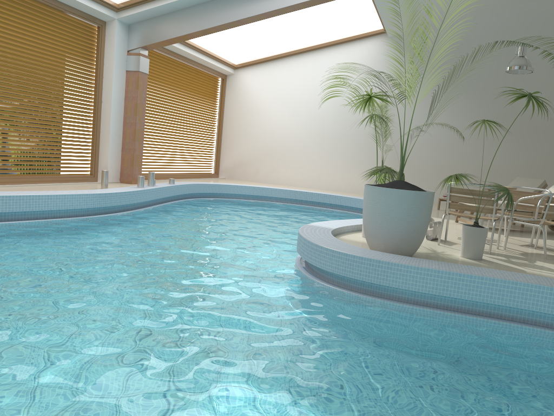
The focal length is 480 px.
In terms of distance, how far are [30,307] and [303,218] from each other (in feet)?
20.2

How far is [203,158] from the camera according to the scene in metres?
13.8

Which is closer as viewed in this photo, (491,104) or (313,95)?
(491,104)

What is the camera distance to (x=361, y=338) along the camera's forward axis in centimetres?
305

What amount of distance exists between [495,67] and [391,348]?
35.5ft

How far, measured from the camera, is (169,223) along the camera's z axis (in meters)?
6.76

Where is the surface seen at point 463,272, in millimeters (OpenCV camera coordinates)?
(1450, 502, 3723)

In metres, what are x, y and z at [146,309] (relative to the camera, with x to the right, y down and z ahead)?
(-0.87, 0.68, 3.22)

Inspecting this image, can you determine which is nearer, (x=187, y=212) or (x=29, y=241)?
(x=29, y=241)

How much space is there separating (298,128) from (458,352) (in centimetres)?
1093

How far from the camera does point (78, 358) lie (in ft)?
7.92

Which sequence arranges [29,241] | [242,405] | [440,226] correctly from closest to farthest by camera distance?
[242,405] < [29,241] < [440,226]

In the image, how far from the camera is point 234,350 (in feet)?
8.83

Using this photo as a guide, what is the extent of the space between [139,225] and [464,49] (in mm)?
9457

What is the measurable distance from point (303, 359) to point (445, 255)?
2.74 m

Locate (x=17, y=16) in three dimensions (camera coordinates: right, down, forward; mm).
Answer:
(-4015, -2960, 7425)

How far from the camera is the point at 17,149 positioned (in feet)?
25.5

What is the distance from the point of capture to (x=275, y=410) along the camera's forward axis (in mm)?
2100

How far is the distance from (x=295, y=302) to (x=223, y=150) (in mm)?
10968

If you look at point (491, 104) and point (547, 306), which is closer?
point (547, 306)

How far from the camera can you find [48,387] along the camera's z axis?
2109 mm

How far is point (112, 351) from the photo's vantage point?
8.31 ft

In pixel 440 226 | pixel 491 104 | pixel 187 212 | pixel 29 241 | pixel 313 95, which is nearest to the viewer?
pixel 29 241
